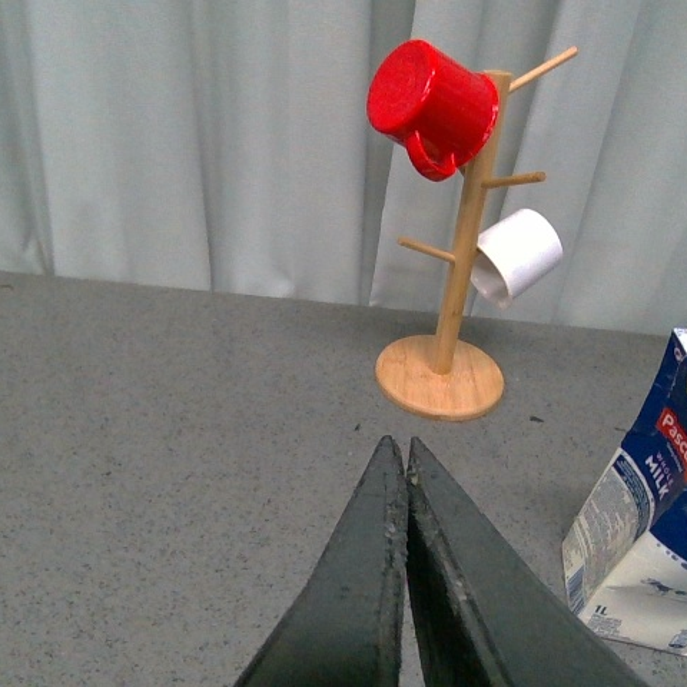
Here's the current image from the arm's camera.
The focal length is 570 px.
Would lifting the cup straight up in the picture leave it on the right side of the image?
Yes.

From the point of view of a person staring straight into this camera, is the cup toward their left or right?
Left.

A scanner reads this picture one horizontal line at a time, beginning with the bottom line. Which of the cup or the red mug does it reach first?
The cup.

